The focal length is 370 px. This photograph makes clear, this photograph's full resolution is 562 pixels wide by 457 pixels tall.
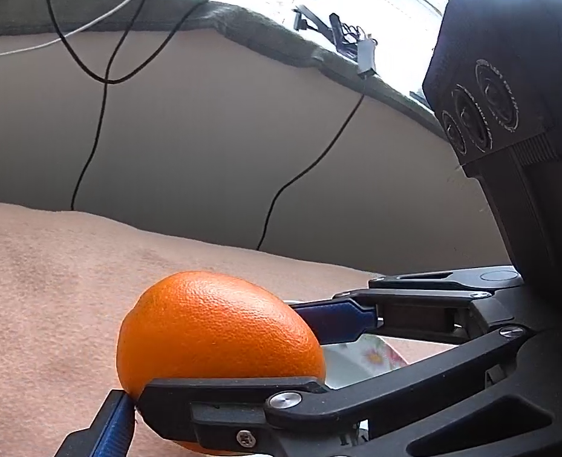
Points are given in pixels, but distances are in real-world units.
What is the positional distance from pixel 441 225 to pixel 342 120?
28.7cm

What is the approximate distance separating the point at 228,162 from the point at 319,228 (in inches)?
6.61

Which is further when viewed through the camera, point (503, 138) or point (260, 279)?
point (260, 279)

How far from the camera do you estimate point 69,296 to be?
0.195m

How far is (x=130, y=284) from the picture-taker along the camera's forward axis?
0.231 meters

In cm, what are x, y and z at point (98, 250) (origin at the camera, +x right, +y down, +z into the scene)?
(-12.7, 1.2, 23.9)

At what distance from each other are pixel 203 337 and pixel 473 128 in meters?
0.101

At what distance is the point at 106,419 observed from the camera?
8.2 cm

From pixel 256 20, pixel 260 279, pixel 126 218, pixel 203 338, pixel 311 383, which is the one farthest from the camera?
pixel 126 218

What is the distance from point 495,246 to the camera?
703mm

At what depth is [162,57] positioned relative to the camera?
33.2 centimetres

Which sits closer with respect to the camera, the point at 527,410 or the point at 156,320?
the point at 527,410

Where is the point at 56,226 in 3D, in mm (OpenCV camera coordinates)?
(-161, -7, 236)

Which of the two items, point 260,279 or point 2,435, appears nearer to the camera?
point 2,435

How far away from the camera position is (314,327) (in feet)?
0.487

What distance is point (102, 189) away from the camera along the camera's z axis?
15.14 inches

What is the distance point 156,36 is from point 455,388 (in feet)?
1.213

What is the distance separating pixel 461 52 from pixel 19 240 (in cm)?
26.3

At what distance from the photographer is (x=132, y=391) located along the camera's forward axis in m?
0.098

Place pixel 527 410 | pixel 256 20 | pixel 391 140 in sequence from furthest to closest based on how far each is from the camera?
pixel 391 140 > pixel 256 20 > pixel 527 410

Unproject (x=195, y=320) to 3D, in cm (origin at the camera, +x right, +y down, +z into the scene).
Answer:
(-2.5, 2.6, 10.3)

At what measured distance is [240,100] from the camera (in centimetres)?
38.5

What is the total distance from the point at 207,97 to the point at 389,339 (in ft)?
0.980
